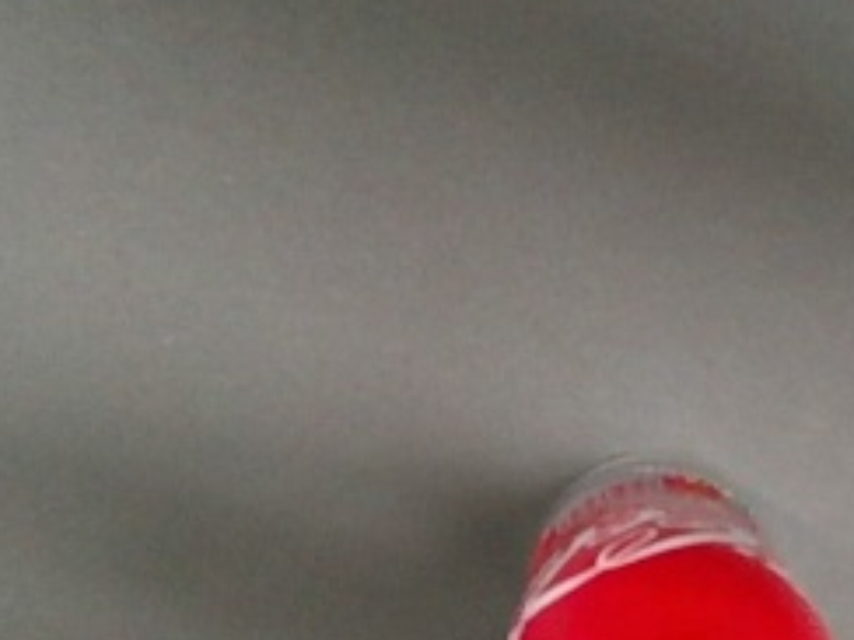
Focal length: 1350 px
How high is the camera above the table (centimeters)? 29.1 centimetres
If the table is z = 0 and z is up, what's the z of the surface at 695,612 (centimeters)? 12.5 centimetres
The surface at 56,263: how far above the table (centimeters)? 0.0 centimetres
